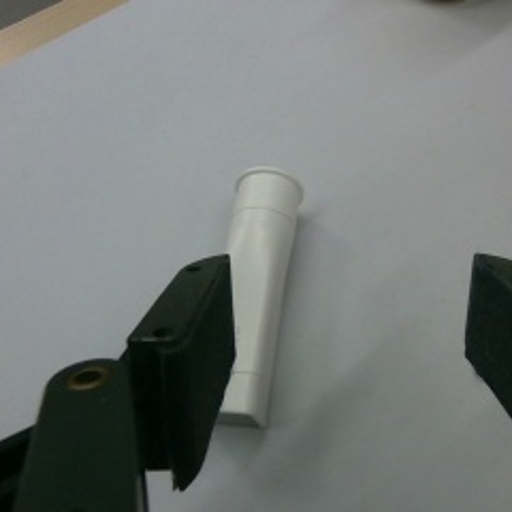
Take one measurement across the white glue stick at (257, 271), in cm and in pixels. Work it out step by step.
Actual span ≈ 8.9 cm
Opposite edges: (235, 423), (272, 170)
Apparent span = sqrt((272 - 235)^2 + (423 - 170)^2) = 256 px
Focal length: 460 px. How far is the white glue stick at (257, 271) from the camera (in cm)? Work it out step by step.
Depth = focal length * actual span / apparent span = 460 * 8.9 / 256 = 16.0 cm
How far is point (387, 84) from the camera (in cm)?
23.6
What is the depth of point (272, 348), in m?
0.150
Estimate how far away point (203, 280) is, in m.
0.088
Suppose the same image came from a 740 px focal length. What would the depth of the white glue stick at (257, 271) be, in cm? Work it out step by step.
Depth = focal length * actual span / apparent span = 740 * 8.9 / 256 = 25.7 cm
